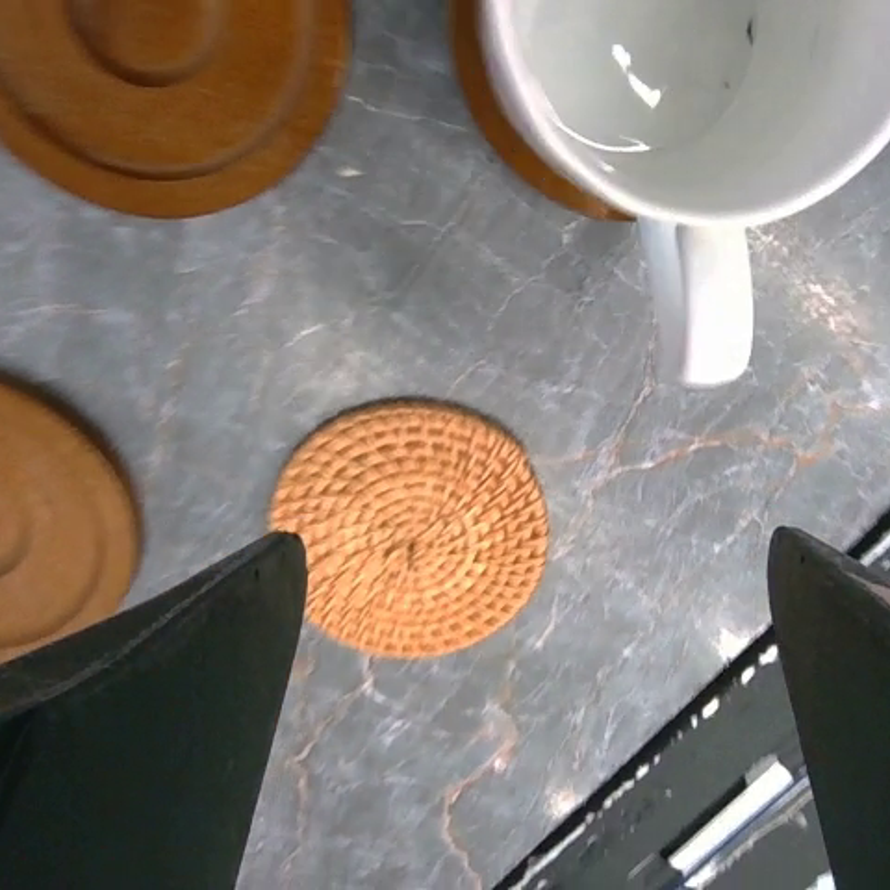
How far to go forward till I'm level with the white cup in inches? Leave out the unit.
Answer: 5.8
After going 1.7 inches forward, am I still short of the woven coaster seen at [406, 499]? True or false?
Answer: true
Does the end effector have to travel left to line up with the white cup? True or false?
Answer: false
Please say if the woven coaster seen at [406, 499] is on the left or right of the tool.
Answer: left
